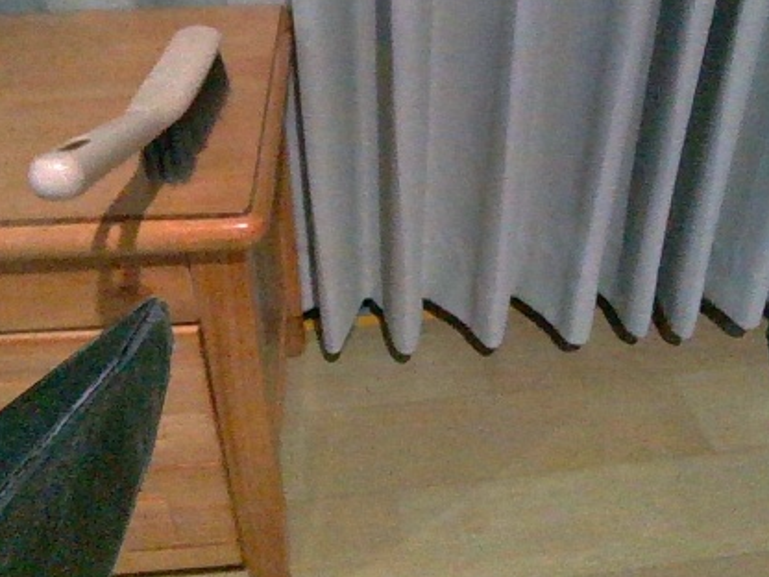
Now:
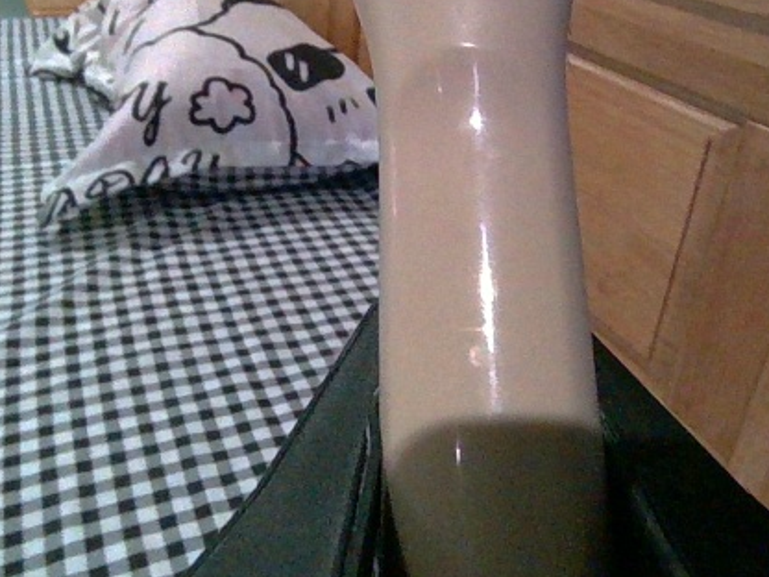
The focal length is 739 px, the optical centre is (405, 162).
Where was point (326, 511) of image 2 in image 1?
on the gripper
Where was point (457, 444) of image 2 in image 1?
moved
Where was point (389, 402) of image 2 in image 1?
moved
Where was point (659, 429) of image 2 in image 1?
on the gripper
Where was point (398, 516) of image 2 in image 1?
moved
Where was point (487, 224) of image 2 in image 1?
moved
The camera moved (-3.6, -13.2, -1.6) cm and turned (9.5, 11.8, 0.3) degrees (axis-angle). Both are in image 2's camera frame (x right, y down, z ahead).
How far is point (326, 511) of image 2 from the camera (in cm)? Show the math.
Match in image 1: it moves with the camera, so can't triangulate
Depth by eye ≈ 6.3 cm
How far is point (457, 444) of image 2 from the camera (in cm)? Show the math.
Match in image 1: it moved, so can't triangulate
Depth by eye ≈ 7.0 cm
